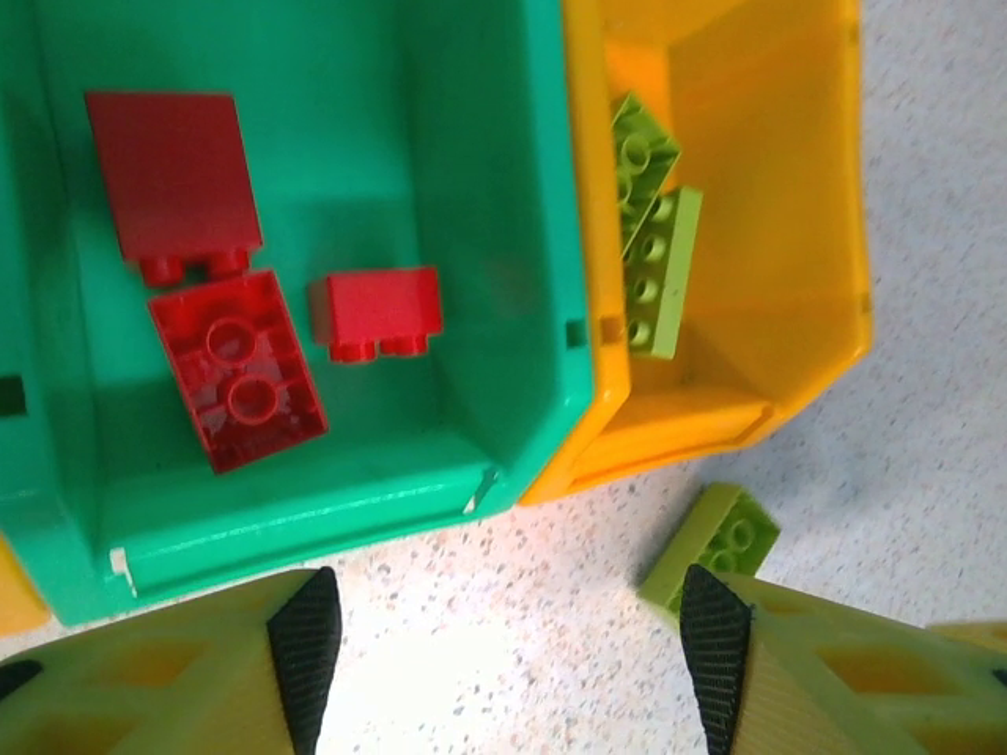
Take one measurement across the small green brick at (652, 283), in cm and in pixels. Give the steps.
True span ≈ 5.8 cm
Opposite edges: (640, 354), (668, 196)
Apparent span = sqrt((668 - 640)^2 + (354 - 196)^2) = 160 px
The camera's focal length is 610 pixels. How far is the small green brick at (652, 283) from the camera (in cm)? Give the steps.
Depth = focal length * true span / apparent span = 610 * 5.8 / 160 = 22.1 cm
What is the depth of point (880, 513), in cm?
35.2
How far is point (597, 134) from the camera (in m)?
0.147
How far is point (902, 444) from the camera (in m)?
0.360
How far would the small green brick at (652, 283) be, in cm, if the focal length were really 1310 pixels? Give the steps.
Depth = focal length * true span / apparent span = 1310 * 5.8 / 160 = 47.5 cm
